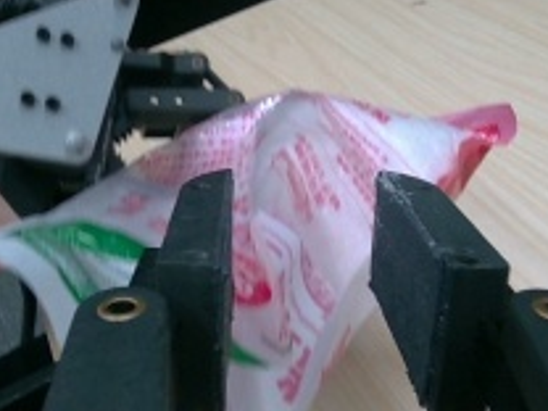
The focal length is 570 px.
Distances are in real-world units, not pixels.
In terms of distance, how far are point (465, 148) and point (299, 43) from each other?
1.010 feet

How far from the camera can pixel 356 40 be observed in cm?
48.2

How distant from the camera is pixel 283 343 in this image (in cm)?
17.0

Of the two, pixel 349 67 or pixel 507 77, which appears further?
pixel 349 67

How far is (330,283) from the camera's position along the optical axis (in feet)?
0.573

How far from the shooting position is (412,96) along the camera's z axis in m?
0.416

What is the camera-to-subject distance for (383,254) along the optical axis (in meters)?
0.098

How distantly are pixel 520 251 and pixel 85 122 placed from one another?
0.239 m

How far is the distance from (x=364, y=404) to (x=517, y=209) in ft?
0.477

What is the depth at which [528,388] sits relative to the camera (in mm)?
64

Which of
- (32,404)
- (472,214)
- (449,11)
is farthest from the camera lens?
(449,11)

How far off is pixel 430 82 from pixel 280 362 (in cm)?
31.2

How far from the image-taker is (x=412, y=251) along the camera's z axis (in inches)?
3.35

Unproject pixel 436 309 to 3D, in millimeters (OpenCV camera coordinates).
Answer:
(21, 14, 76)

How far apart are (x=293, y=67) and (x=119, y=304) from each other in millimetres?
418

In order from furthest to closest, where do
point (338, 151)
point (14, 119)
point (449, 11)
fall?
1. point (449, 11)
2. point (338, 151)
3. point (14, 119)

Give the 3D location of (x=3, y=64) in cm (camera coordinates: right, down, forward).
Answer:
(-7.7, -4.0, 15.8)

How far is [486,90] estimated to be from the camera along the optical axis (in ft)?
1.338

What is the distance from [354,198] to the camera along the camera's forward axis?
0.187 meters

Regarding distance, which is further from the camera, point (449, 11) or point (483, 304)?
point (449, 11)

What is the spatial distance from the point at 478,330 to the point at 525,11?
47.0cm

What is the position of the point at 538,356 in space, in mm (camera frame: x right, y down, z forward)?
(28, 16, 62)

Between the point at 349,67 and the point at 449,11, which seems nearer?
the point at 349,67
